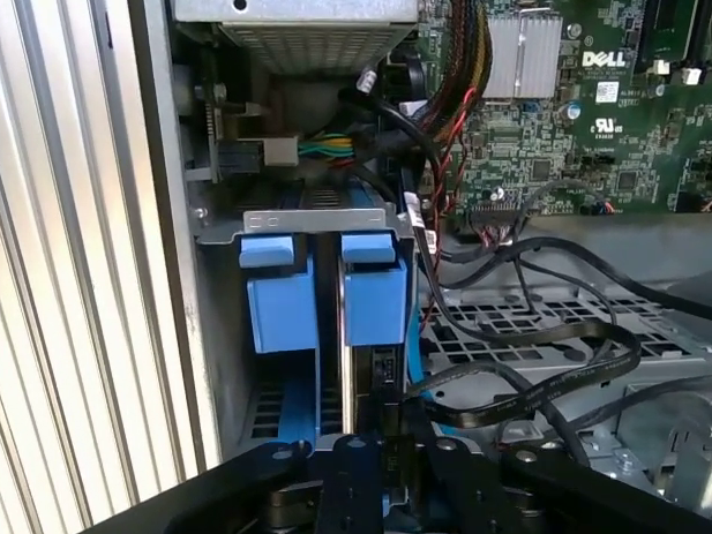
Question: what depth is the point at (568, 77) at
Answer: about 270 mm

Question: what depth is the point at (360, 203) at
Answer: about 162 mm

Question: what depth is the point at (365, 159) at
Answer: about 228 mm

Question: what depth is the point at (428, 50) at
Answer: about 254 mm

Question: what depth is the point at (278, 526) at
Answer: about 96 mm

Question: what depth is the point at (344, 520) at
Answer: about 75 mm

